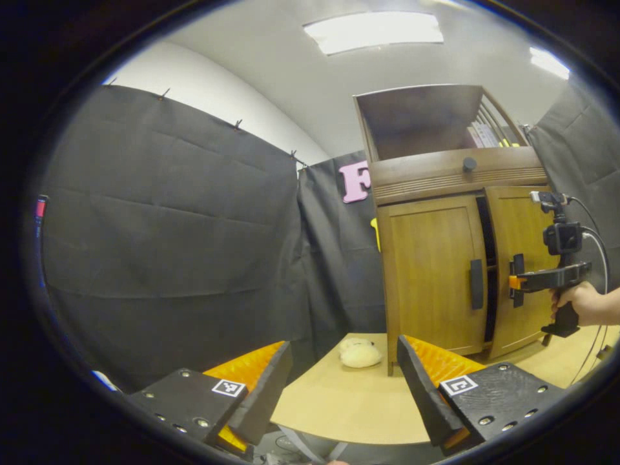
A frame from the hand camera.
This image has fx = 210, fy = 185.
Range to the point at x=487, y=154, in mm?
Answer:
358 millimeters.
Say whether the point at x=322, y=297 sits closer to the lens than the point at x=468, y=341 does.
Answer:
No.
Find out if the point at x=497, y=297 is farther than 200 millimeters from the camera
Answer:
Yes.
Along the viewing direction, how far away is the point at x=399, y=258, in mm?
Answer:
471 millimeters.
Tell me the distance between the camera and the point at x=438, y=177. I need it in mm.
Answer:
440 millimeters.
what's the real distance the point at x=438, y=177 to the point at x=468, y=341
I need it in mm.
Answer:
501 millimeters.
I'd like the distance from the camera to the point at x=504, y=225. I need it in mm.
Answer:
326 millimeters.
